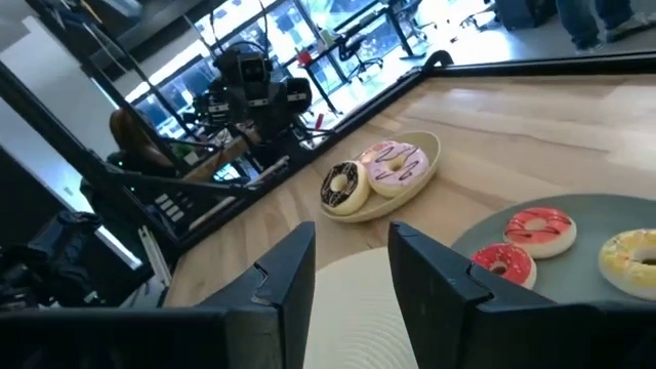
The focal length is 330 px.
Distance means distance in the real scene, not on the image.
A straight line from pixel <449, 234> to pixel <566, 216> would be 10.6 cm long.
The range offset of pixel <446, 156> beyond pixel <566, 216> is 20.6 cm.
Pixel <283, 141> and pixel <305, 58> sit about 390.5 cm from each other.
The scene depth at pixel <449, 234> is 34.2 cm.
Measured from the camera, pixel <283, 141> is 77.1 cm away.
